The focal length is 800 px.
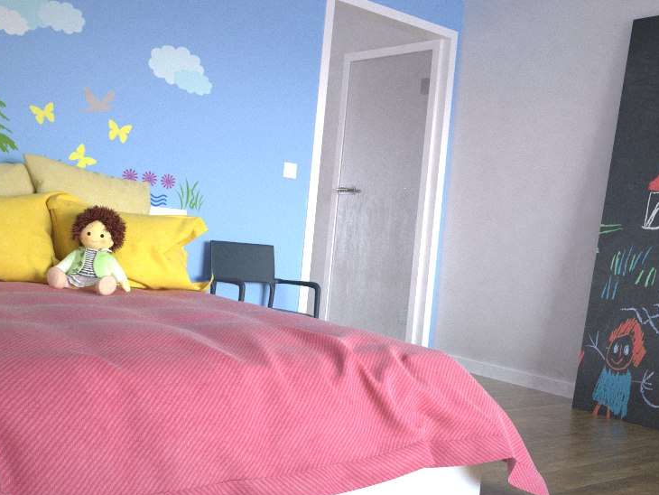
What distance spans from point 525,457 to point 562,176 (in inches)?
96.7

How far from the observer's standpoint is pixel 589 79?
14.1 feet

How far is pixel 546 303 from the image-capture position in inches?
174

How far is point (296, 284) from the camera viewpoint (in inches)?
165

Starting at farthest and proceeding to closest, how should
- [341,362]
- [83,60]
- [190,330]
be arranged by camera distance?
1. [83,60]
2. [190,330]
3. [341,362]

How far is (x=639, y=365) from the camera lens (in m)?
3.71

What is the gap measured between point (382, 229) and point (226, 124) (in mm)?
1606

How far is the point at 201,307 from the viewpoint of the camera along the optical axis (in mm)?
2752

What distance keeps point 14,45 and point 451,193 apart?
8.78 ft

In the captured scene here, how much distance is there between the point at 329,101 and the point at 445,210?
1.59 metres

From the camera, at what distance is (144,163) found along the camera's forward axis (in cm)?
392

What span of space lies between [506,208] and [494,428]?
274 centimetres

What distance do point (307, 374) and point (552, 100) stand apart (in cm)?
306

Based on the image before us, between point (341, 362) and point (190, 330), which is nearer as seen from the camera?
point (341, 362)

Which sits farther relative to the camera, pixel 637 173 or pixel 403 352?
pixel 637 173

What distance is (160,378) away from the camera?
1758 millimetres

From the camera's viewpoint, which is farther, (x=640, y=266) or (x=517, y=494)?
(x=640, y=266)

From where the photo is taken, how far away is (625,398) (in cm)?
374

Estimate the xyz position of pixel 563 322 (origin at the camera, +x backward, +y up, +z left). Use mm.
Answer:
(-4317, -409, -1288)

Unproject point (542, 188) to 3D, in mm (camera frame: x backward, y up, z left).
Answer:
(-4503, 338, -1214)

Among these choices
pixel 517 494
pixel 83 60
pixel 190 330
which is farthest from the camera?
pixel 83 60

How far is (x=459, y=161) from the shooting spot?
504 centimetres

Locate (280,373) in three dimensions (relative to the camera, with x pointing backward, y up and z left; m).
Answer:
(-1.94, -0.30, 0.12)
